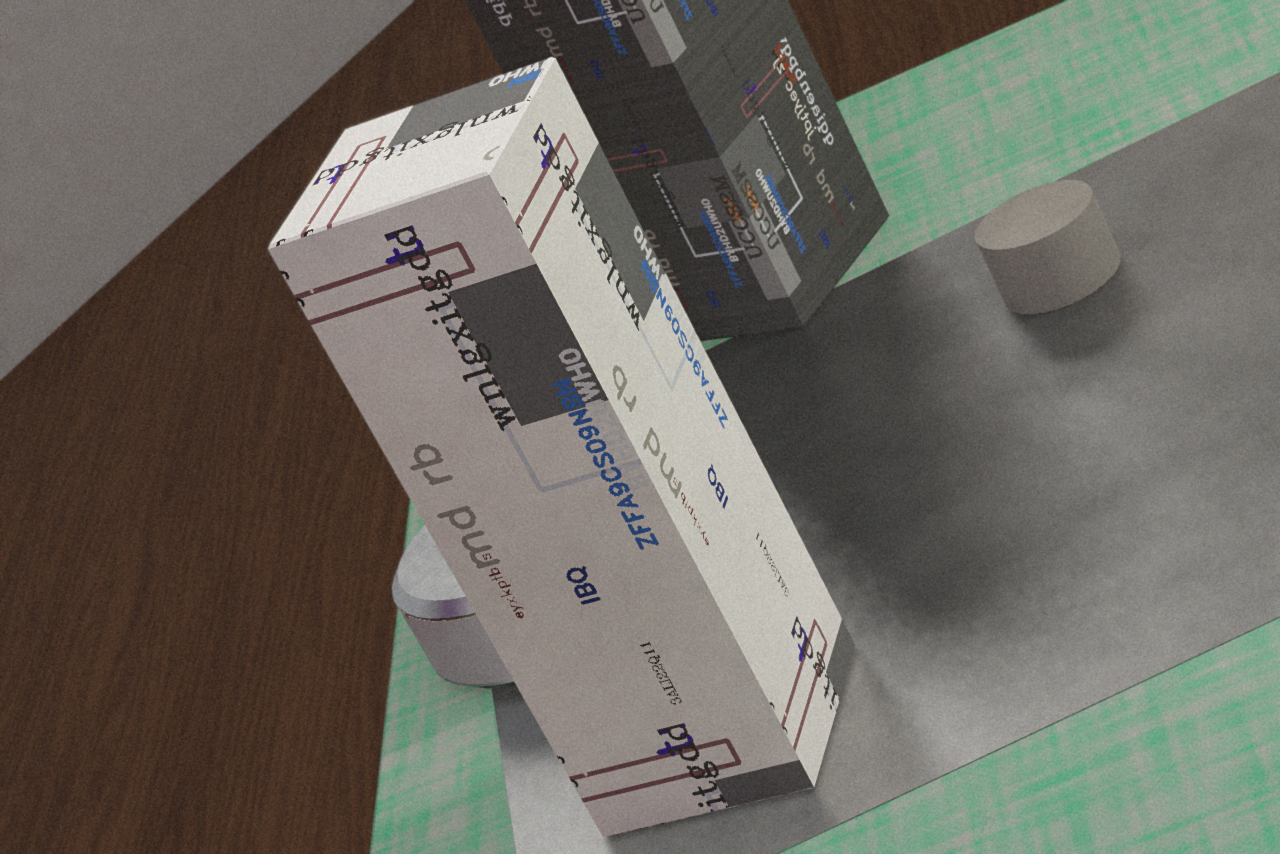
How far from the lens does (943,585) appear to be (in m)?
0.935

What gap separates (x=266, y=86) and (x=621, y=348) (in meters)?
3.480

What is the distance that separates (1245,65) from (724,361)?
0.215 meters

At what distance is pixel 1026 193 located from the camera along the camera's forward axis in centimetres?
107.5

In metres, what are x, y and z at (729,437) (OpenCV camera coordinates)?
(0.025, 0.003, 0.885)

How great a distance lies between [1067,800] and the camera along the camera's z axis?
0.818 m

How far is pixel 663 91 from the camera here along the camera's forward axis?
1093 millimetres

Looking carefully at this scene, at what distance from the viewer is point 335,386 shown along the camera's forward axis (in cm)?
339.2

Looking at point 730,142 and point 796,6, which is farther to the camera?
point 796,6

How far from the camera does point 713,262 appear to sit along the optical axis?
1.130 m

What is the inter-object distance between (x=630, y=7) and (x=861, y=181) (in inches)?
5.11

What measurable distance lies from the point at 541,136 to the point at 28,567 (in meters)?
2.603

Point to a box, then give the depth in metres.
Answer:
(570,449), 0.832 metres

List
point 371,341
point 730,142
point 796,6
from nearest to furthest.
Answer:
point 371,341 < point 730,142 < point 796,6

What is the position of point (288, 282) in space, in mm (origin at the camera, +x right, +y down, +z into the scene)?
(-90, -37, 824)

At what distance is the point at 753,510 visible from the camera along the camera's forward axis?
886mm

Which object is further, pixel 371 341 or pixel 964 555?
pixel 964 555

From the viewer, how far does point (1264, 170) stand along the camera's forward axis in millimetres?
1071
